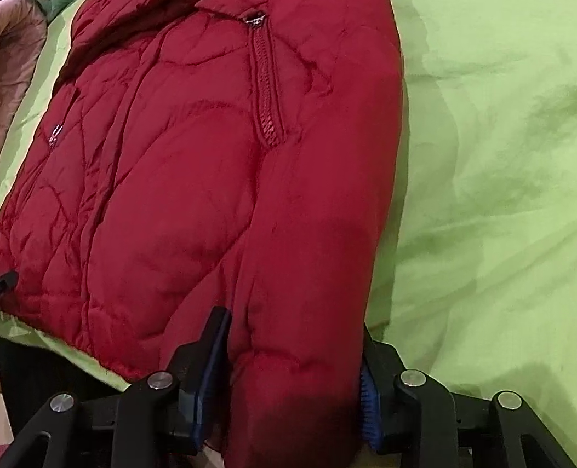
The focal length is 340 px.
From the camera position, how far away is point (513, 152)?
0.383 ft

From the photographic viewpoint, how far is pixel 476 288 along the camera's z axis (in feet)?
0.36

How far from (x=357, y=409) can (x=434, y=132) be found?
0.388 feet

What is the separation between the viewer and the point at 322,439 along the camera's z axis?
0.262 ft

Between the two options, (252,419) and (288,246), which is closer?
(252,419)

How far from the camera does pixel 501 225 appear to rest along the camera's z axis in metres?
0.11

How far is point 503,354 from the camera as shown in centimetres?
9.5

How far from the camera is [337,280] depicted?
0.10m

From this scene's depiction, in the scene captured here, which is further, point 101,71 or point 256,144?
point 101,71

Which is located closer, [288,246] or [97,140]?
[288,246]

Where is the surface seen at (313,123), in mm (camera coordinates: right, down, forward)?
(10, -45, 132)

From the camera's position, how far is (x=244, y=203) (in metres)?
0.14

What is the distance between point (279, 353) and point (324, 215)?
4.4cm

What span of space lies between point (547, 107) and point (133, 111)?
27.8 centimetres

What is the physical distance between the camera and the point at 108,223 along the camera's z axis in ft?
0.62

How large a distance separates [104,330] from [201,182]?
0.364 ft

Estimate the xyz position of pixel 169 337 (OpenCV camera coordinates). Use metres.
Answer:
(-0.051, 0.045, 0.134)

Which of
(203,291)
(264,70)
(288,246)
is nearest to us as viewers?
(288,246)

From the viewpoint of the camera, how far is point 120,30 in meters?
0.31

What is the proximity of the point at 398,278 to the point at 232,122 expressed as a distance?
112mm

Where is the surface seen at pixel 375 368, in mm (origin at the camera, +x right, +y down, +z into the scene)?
(23, 35, 81)

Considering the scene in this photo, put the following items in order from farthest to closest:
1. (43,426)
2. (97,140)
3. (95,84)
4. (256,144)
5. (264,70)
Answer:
(95,84)
(97,140)
(264,70)
(256,144)
(43,426)

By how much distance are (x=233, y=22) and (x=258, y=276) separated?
0.21 metres
